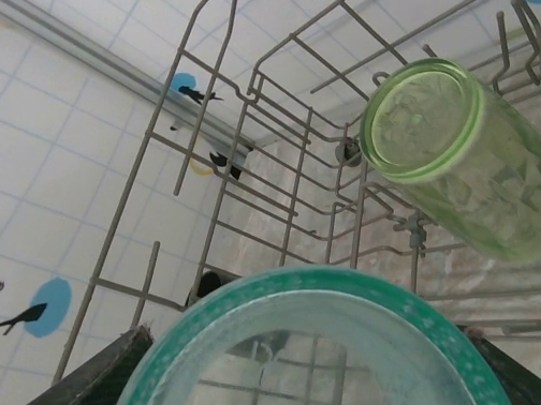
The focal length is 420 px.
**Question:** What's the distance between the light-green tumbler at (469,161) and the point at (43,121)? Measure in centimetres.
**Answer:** roughly 63.1 cm

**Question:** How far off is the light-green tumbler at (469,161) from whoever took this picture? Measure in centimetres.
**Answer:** roughly 17.9 cm

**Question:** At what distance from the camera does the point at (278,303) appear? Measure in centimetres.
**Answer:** roughly 8.3 cm

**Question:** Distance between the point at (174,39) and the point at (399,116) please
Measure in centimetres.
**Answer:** roughly 48.2 cm

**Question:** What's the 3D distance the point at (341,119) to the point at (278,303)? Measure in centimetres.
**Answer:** roughly 52.5 cm

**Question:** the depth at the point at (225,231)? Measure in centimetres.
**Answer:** roughly 70.6 cm

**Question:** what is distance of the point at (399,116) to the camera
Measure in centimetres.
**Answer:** roughly 20.0 cm

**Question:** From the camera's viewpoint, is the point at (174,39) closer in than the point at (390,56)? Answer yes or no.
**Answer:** no

